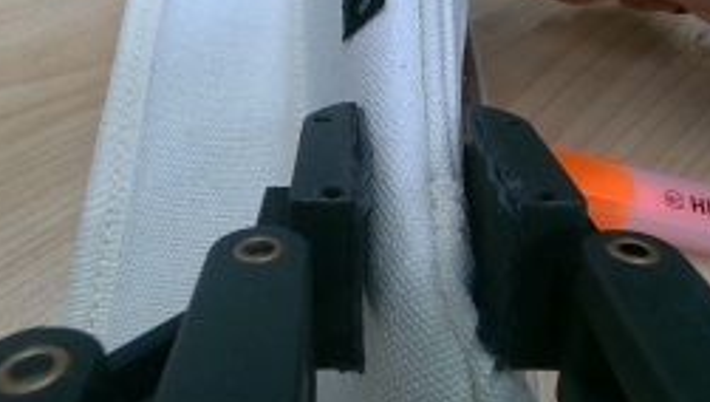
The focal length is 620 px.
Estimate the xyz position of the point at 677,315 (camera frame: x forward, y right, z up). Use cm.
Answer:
(6.4, 3.4, -1.2)

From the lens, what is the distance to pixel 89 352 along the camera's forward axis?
0.204 feet

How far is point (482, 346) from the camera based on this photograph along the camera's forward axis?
9.2 centimetres

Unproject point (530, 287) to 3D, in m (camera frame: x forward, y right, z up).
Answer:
(0.083, 0.024, -0.012)

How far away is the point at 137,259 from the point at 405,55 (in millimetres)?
93

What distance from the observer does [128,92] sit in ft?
0.612

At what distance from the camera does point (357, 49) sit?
5.23 inches

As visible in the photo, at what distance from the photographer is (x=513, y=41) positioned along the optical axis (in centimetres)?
23.9

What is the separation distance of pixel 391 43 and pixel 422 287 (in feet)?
0.169

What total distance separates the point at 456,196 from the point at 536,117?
0.442 feet

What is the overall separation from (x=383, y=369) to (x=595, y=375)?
0.112 feet

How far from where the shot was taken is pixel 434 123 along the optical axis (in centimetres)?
10.8

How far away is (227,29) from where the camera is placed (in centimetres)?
19.6

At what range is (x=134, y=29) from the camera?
0.197 meters

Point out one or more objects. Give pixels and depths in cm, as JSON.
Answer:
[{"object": "case", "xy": [270, 83], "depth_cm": 18.7}, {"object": "highlighter", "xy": [691, 213], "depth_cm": 19.8}]

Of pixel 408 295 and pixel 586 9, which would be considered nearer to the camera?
pixel 408 295

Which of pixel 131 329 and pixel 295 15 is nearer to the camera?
pixel 131 329

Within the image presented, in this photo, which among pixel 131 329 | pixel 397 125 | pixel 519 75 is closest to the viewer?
pixel 397 125
